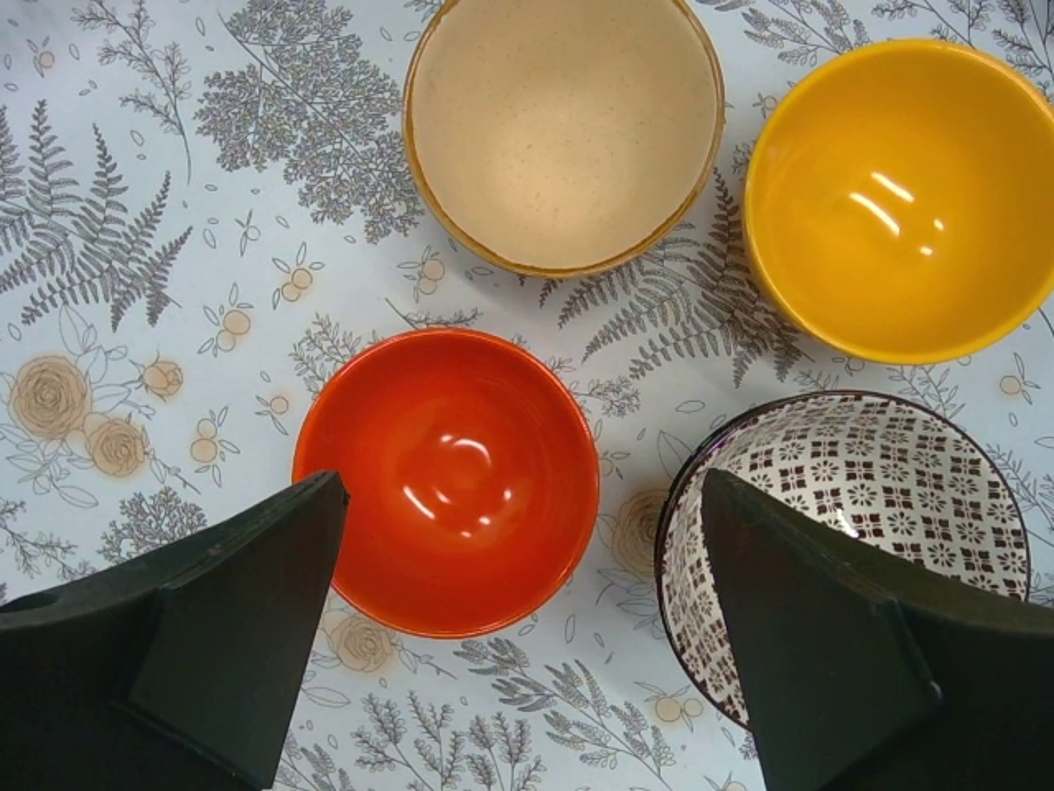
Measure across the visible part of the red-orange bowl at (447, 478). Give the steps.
Real span ≈ 11.0 cm
Edge pixels: (393, 336), (509, 625)
Apparent span = sqrt((509 - 393)^2 + (625 - 336)^2) = 311 px
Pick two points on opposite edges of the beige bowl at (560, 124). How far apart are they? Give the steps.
Real span ≈ 10.8 cm
Edge pixels: (404, 139), (720, 139)
Apparent span = 720 - 404 = 316 px
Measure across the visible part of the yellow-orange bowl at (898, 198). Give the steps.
Real span ≈ 11.0 cm
Edge pixels: (898, 40), (898, 363)
Apparent span = 363 - 40 = 323 px
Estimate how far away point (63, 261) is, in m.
0.301
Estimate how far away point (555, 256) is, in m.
0.242
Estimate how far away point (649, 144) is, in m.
0.260
